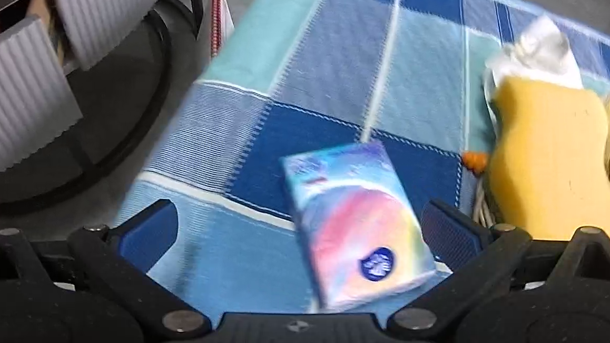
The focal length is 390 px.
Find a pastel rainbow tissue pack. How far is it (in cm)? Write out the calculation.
Position in the image: (355, 228)
Edges: (298, 239), (411, 206)
Size in pixels = sqrt((411 - 298)^2 + (239 - 206)^2) = 118 px
Actual size ≈ 5.3 cm
Distance from the camera = focal length * actual size / size in pixels = 390 * 5.3 / 118 = 17.5 cm
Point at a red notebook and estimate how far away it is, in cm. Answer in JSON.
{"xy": [220, 12], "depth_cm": 61.5}
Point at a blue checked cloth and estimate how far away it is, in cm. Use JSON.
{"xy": [328, 49], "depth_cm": 27.5}
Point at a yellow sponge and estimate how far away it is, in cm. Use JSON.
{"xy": [550, 159], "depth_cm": 16.4}
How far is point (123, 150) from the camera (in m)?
0.63
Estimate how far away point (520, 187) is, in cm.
16.0
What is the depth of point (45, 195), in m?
0.55
